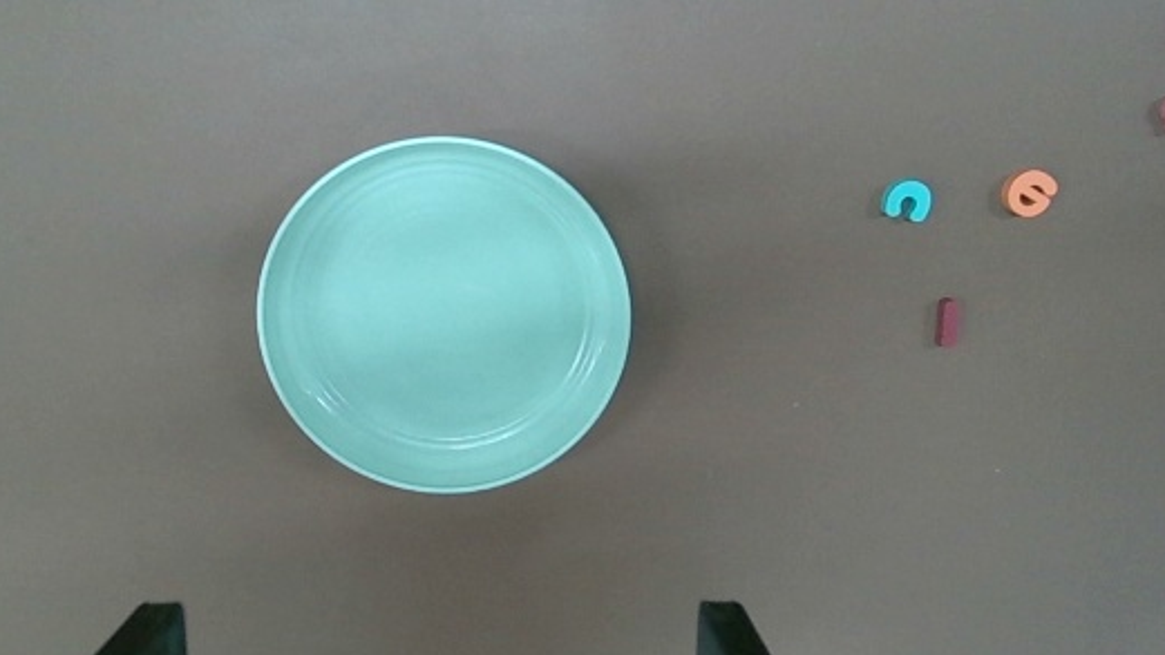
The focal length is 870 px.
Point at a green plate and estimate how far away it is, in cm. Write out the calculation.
Position in the image: (443, 300)
Endpoints: (258, 314), (629, 314)
Apparent size = 629 − 258 = 371 px
Real size ≈ 19.6 cm
Distance from the camera = focal length × real size / apparent size = 870 × 19.6 / 371 = 46.0 cm
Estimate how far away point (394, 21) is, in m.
0.44
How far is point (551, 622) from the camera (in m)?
0.54
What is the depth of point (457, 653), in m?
0.54
